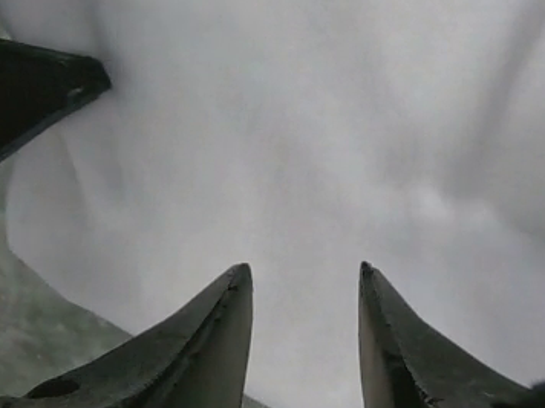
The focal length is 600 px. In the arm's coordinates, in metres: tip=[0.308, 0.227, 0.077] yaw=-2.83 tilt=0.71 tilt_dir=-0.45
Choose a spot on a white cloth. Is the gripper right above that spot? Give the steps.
White cloth: pixel (412, 58)
Spot straight below the gripper: (398, 206)
Error right in the picture ≈ 0.001 m
Error up in the picture ≈ 0.046 m
Picture right, in the arm's axes = (cos(yaw), sin(yaw)) = (cos(-2.83), sin(-2.83)) = (-0.952, -0.307)
Picture up, in the arm's axes = (-sin(yaw), cos(yaw)) = (0.307, -0.952)
Move = error right * picture right + error up * picture up = 0.001 * (-0.952, -0.307) + 0.046 * (0.307, -0.952) = (0.013, -0.044) m
Target = tip + move = (0.308, 0.227) + (0.013, -0.044) = (0.321, 0.183) m
Distance to move = sqrt(0.013^2 + (-0.044)^2) = 0.046 m
Lined up (within 0.02 m)? 0.046 >= 0.02, so no
